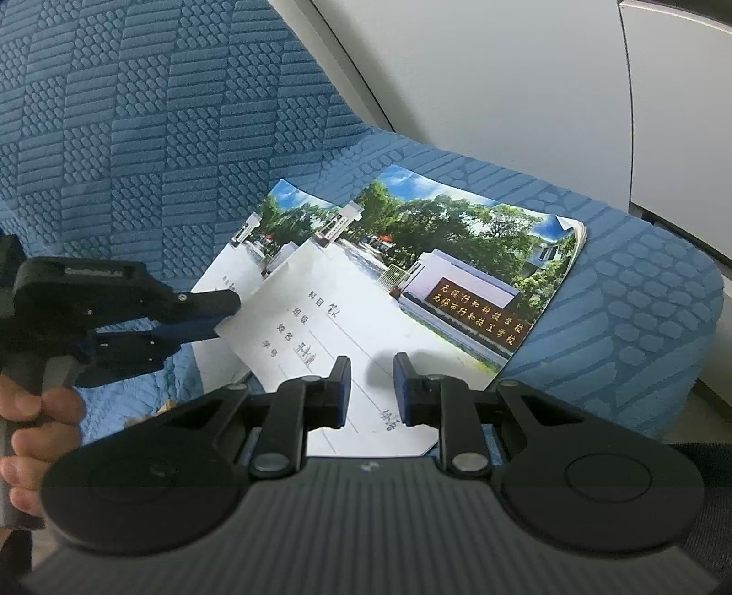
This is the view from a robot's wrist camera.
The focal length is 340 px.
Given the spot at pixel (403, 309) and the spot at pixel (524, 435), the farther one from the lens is the spot at pixel (403, 309).
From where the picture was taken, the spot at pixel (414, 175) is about 9.6 inches away.
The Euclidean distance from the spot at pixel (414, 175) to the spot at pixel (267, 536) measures 9.6 inches.
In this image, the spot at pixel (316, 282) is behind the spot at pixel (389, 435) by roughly 3.3 inches.
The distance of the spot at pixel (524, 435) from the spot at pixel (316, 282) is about 7.4 inches.
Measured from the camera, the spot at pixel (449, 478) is 2.1 inches away.
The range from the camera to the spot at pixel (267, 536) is 1.5 inches.
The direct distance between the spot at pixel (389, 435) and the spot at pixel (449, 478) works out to 4.1 inches.
